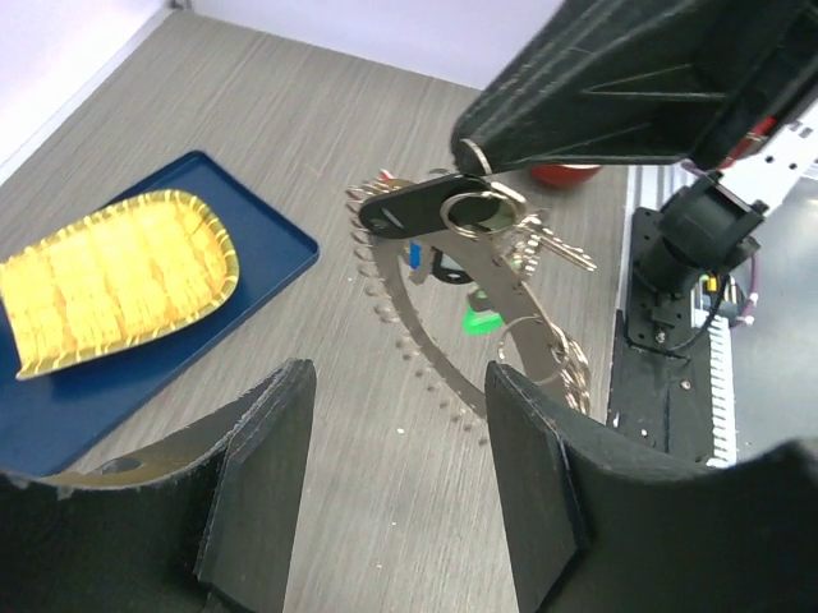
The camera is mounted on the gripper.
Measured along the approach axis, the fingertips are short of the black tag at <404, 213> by 4.1 centimetres.
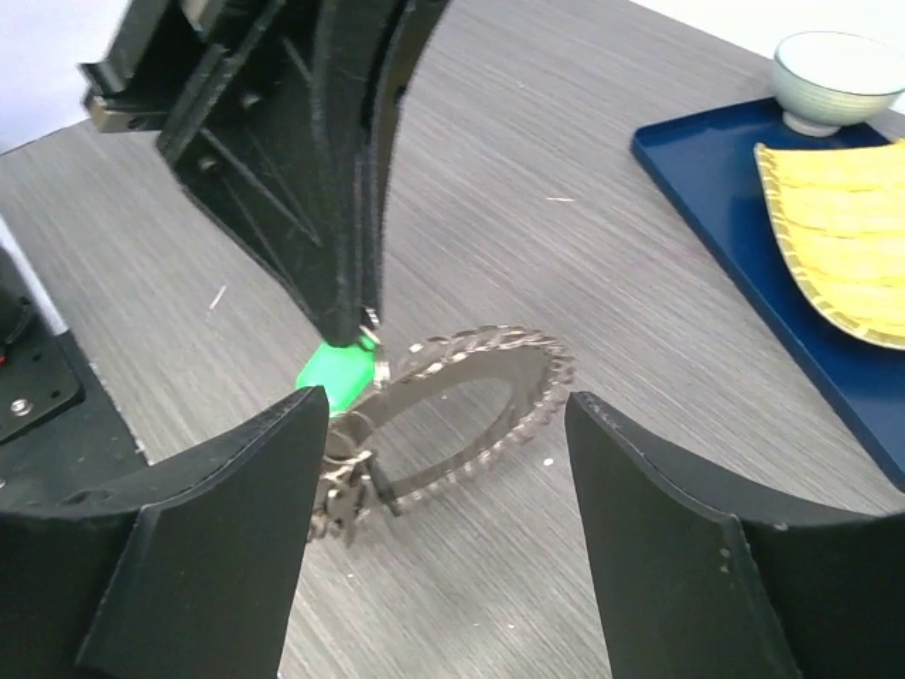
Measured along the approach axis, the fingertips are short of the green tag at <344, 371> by 3.8 centimetres.
